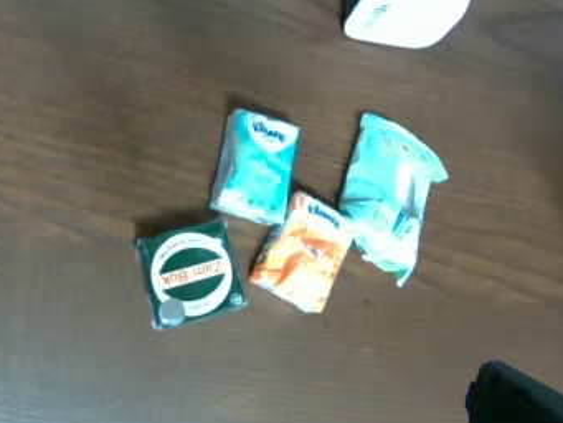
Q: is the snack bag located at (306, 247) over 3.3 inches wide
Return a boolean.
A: False
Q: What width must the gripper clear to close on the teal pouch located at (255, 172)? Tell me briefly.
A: Roughly 2.0 inches.
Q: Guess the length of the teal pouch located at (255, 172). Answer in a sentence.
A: My estimate is 2.9 inches.
